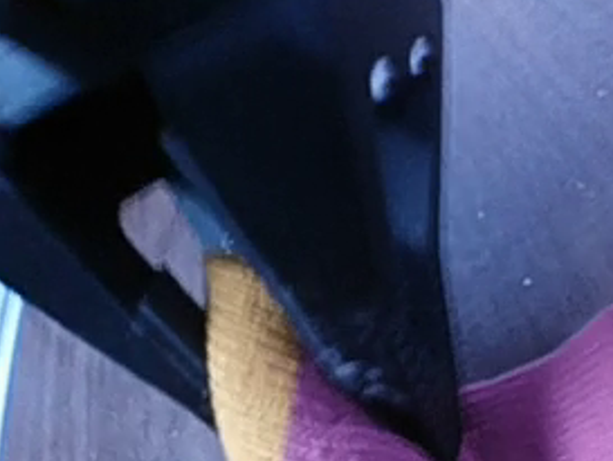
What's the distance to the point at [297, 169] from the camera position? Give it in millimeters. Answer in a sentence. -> The z-distance from the camera to the point at [297, 169] is 78 millimeters.
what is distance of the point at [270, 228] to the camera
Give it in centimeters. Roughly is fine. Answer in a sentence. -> The depth of the point at [270, 228] is 8 centimeters.
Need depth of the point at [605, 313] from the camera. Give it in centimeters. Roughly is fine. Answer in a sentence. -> The point at [605, 313] sits 11 centimeters from the camera.
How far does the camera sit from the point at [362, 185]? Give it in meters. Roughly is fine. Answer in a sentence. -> From where the picture was taken, the point at [362, 185] is about 0.08 meters away.
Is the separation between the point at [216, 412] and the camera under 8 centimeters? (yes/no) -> no
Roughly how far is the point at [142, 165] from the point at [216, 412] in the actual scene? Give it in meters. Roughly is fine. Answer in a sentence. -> The straight-line distance between the point at [142, 165] and the point at [216, 412] is 0.04 meters.
